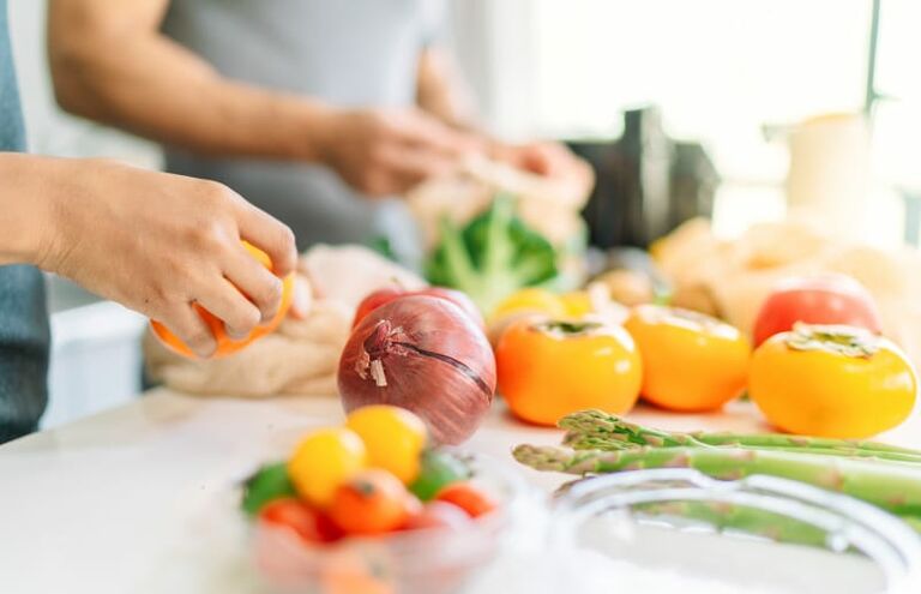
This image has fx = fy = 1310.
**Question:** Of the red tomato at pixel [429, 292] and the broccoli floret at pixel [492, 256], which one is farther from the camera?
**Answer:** I'd go with the broccoli floret.

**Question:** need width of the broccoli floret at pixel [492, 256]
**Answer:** 104mm

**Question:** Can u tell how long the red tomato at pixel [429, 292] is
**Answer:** Estimated 64mm.

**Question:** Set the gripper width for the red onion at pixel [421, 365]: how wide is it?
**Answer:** Maybe 76mm.

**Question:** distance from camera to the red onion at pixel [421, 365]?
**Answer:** 642mm.

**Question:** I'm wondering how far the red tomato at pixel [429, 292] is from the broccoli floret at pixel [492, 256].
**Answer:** approx 299mm

